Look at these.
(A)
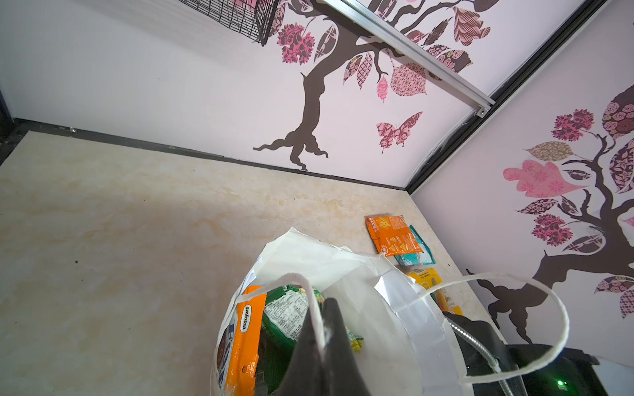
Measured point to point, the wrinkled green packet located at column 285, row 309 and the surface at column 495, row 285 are 79.4cm apart.
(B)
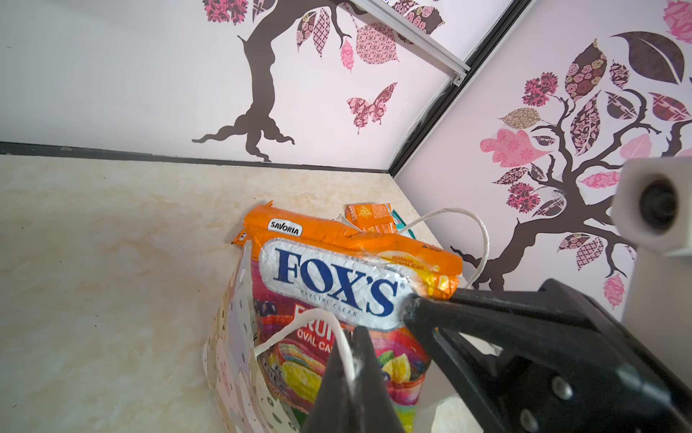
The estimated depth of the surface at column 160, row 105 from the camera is 47.2cm.
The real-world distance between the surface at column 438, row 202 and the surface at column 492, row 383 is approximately 84.4cm.
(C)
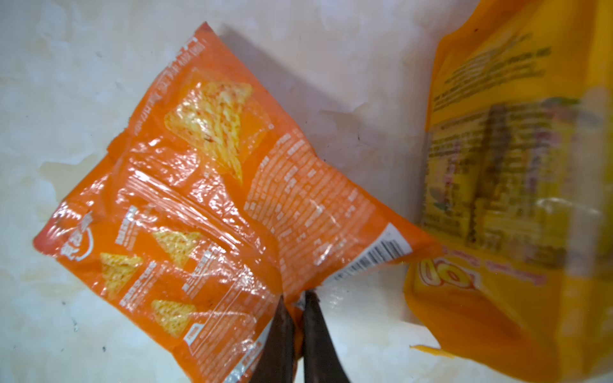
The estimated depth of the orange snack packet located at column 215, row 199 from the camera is 10.2cm.
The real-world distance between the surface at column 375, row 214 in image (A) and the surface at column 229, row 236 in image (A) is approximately 48.4cm.
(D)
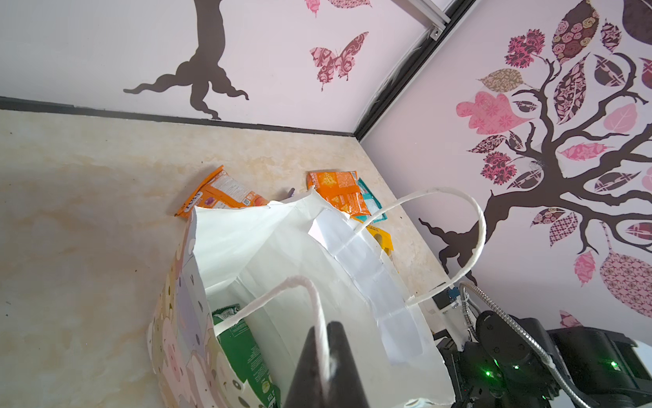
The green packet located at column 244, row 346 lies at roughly 35.4cm from the camera.
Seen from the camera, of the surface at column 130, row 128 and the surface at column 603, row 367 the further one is the surface at column 130, row 128.
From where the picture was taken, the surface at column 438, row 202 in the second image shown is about 91.8cm away.
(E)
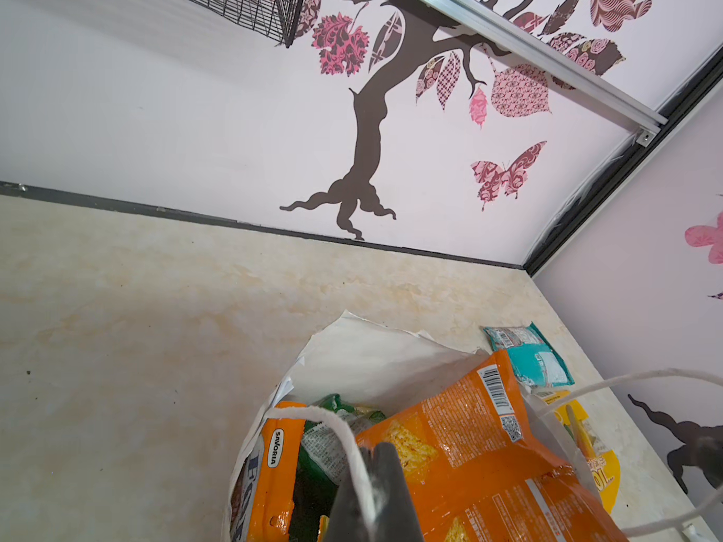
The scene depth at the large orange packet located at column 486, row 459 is 22.3cm.
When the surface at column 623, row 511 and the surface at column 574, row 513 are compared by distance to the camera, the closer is the surface at column 574, row 513.
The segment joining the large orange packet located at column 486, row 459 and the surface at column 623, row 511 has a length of 53.1cm.
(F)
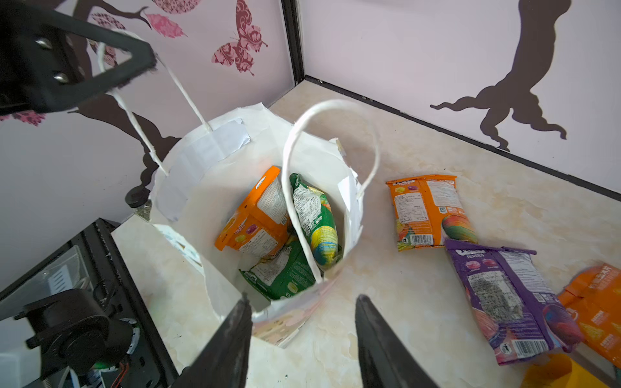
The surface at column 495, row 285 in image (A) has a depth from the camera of 75.2cm.
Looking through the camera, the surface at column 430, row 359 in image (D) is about 22.3cm away.
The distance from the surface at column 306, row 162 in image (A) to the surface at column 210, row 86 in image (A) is 35.2cm.
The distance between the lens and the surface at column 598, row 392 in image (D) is 31.7cm.
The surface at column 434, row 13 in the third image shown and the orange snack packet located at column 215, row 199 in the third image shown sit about 14.9cm from each other.
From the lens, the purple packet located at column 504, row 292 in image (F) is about 30.3cm away.
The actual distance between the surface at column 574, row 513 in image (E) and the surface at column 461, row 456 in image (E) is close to 6.5cm.
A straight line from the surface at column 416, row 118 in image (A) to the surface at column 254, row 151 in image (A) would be 56.2cm long.
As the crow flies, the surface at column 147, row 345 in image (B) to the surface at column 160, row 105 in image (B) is 39.9cm.
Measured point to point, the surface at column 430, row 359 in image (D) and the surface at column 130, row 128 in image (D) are 57.0cm apart.
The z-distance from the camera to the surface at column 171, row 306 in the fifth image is 47.3cm.
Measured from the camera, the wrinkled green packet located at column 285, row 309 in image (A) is 30.9cm away.
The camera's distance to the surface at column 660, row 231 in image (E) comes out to 75.2cm.
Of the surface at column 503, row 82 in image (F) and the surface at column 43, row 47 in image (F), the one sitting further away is the surface at column 503, row 82 in image (F).
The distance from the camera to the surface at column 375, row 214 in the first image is 76.1cm.
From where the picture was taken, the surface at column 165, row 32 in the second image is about 40.4cm away.
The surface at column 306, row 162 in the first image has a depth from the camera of 75.1cm.
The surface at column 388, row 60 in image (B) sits 67.1cm from the camera.
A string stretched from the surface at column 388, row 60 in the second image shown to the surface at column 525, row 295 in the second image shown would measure 68.8cm.
